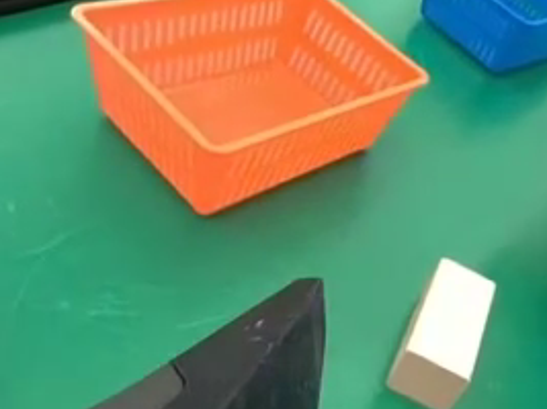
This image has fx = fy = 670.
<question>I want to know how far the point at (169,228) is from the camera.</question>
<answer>0.336 m</answer>
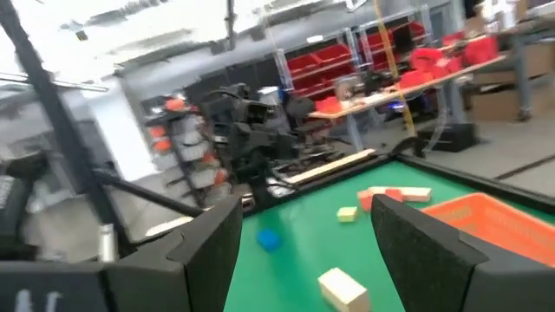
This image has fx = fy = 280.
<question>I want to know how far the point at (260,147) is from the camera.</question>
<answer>0.511 m</answer>
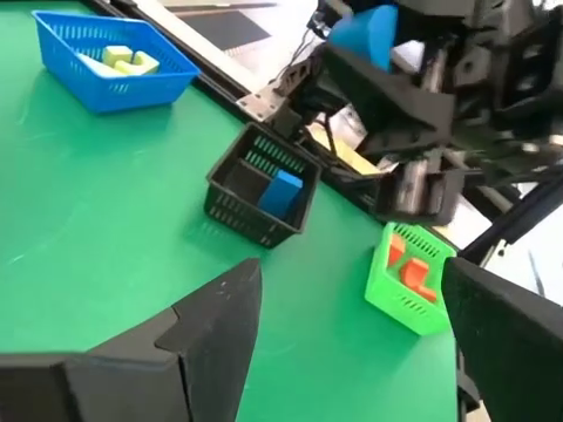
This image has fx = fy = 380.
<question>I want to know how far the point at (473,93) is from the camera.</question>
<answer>0.204 m</answer>
